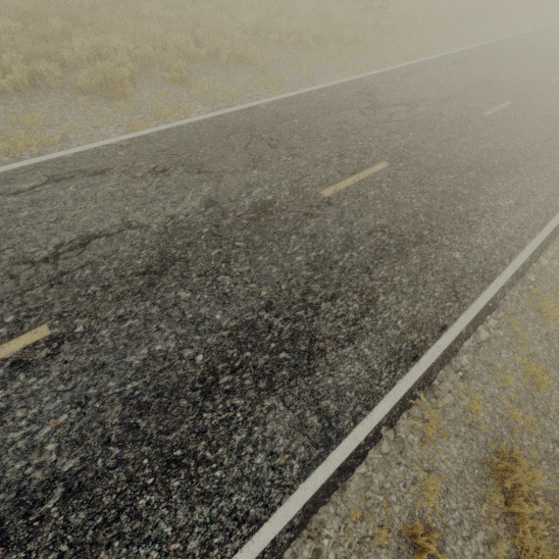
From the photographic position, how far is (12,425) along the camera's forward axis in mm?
3735

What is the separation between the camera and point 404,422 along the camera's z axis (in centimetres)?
450

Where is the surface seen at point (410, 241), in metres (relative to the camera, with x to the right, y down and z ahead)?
(2.62, -0.75, 6.40)

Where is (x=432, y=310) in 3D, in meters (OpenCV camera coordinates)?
(2.67, 0.55, 5.53)

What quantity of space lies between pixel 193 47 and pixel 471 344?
1058cm

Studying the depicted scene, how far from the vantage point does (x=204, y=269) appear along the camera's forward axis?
531 cm

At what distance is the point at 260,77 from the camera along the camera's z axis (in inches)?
397

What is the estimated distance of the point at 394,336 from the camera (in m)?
5.12

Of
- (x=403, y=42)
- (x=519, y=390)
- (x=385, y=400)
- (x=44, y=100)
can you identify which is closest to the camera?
(x=385, y=400)

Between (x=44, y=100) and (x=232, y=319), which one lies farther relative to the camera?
(x=44, y=100)

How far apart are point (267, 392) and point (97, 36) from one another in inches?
455

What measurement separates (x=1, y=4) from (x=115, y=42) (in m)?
4.03

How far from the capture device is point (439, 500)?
398 centimetres

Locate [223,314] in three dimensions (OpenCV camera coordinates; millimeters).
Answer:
(-813, 534, 4883)

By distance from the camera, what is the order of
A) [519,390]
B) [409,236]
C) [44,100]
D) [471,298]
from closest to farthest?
[519,390]
[471,298]
[409,236]
[44,100]

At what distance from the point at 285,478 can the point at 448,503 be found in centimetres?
218

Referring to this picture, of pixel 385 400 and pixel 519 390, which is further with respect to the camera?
pixel 519 390

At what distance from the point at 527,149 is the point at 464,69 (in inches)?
200

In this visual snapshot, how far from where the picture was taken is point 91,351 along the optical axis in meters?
4.32

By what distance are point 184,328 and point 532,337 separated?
20.0 feet

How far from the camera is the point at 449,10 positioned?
17149 mm

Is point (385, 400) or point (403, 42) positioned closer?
point (385, 400)

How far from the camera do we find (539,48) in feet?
50.9
